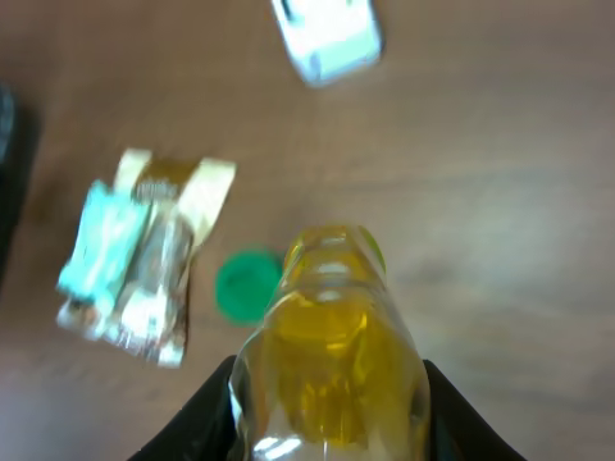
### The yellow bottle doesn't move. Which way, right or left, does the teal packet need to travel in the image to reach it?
right

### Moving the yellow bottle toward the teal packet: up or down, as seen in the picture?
up

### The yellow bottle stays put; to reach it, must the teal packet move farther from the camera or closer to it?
closer

